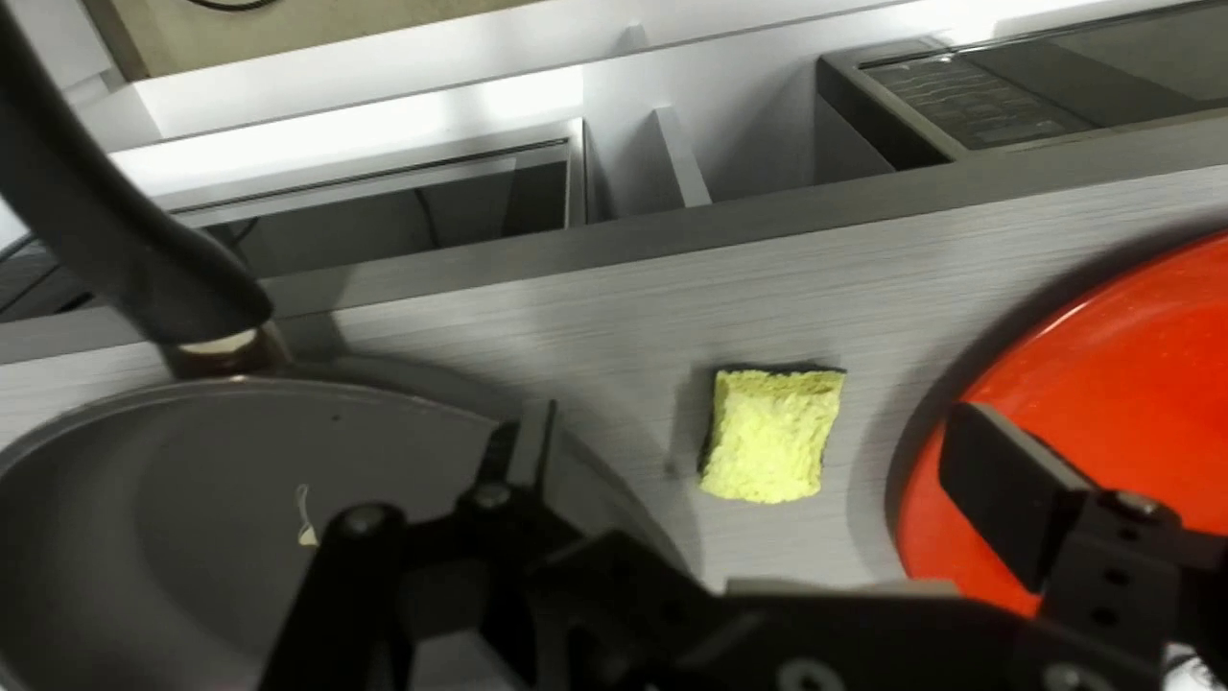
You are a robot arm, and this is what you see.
> From this photo, how wide is the yellow sponge (cm)? Round it.
around 5 centimeters
> Tell me how far into the scene the yellow sponge sits, measured from the camera. (Unit: cm) Round it.
around 29 centimeters
> I want to know how far the pan is from the camera. (Unit: cm) Round it.
around 32 centimeters
